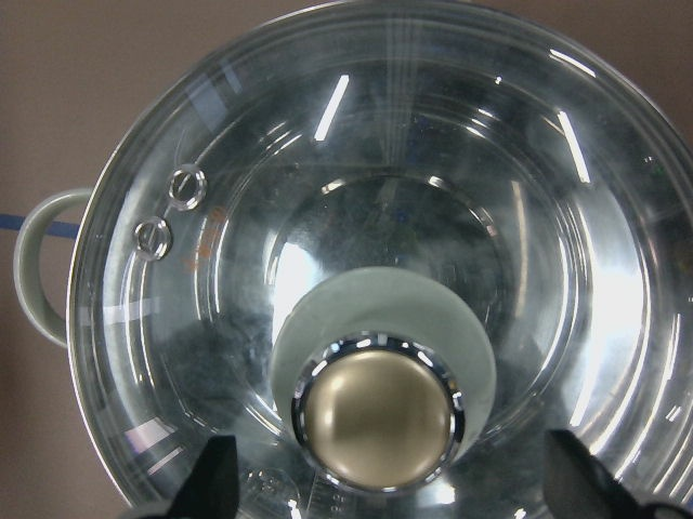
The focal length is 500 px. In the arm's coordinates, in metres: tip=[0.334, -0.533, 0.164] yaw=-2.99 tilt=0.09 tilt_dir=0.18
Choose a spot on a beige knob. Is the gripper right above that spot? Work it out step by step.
Beige knob: at (379, 410)
Spot straight below the gripper: (387, 444)
Error right in the image ≈ -0.001 m
Error up in the image ≈ 0.025 m
Image right, in the arm's axes = (cos(yaw), sin(yaw)) = (cos(-2.99), sin(-2.99)) = (-0.989, -0.151)
Image up, in the arm's axes = (-sin(yaw), cos(yaw)) = (0.151, -0.989)
Move = error right × image right + error up × image up = -0.001 × (-0.989, -0.151) + 0.025 × (0.151, -0.989) = (0.005, -0.025) m
Target = tip + move = (0.334, -0.533) + (0.005, -0.025) = (0.339, -0.558) m
Distance to move = √(0.005² + (-0.025)²) = 0.025 m
Lined up (within 0.02 m)? 0.025 ≥ 0.02, so no
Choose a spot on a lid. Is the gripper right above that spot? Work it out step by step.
Lid: at (444, 141)
Spot straight below the gripper: (387, 444)
Error right in the image ≈ 0.026 m
Error up in the image ≈ 0.106 m
Image right, in the arm's axes = (cos(yaw), sin(yaw)) = (cos(-2.99), sin(-2.99)) = (-0.989, -0.151)
Image up, in the arm's axes = (-sin(yaw), cos(yaw)) = (0.151, -0.989)
Move = error right × image right + error up × image up = 0.026 × (-0.989, -0.151) + 0.106 × (0.151, -0.989) = (-0.010, -0.109) m
Target = tip + move = (0.334, -0.533) + (-0.010, -0.109) = (0.324, -0.642) m
Distance to move = √((-0.010)² + (-0.109)²) = 0.109 m
Lined up (within 0.02 m)? 0.109 ≥ 0.02, so no
